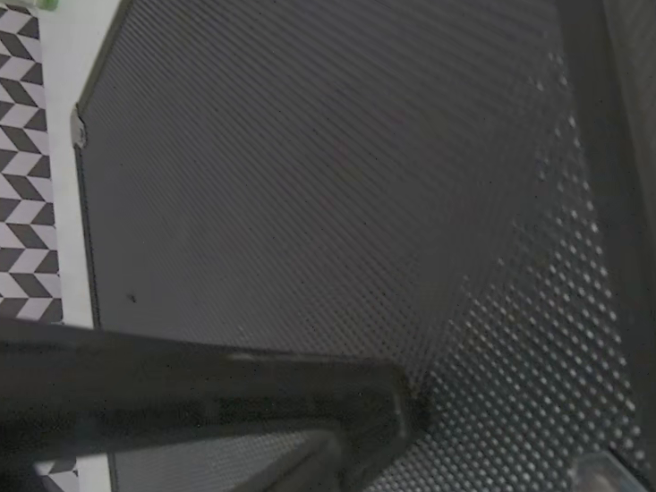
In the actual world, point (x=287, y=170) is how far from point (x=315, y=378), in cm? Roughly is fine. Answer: 6 cm
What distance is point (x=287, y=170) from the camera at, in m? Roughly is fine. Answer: 0.15 m
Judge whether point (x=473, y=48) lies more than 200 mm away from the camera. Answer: No
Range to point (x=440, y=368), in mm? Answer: 105 mm
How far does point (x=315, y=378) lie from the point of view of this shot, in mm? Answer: 104 mm
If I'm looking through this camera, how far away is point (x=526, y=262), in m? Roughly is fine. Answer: 0.09 m
